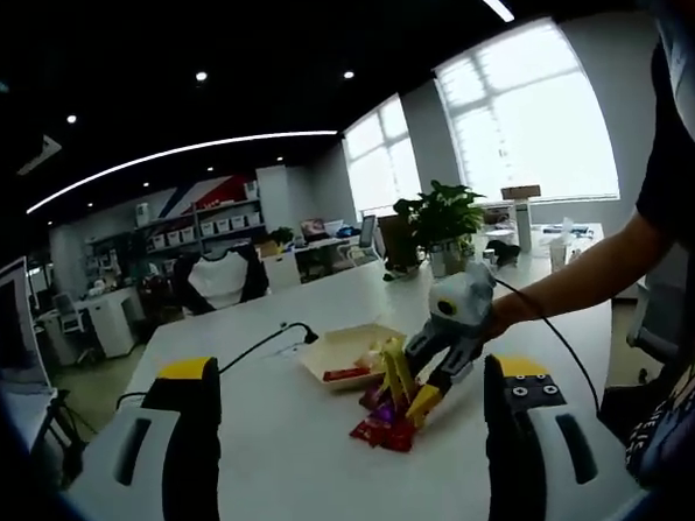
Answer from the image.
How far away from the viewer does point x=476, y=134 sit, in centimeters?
Looks like 202 centimeters.

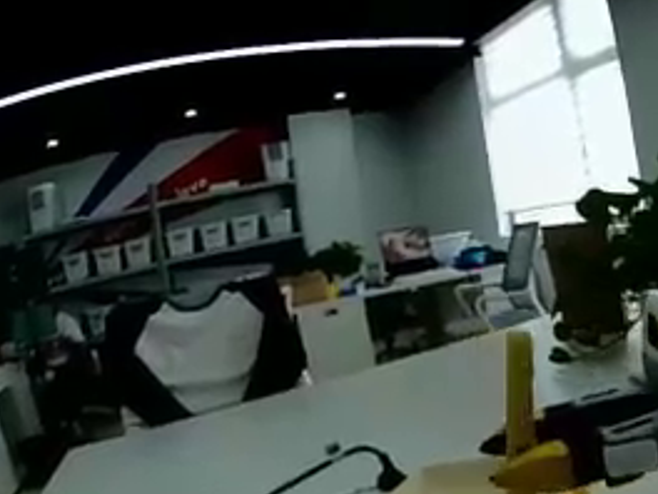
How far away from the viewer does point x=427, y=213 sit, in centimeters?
Looks like 529 centimeters.

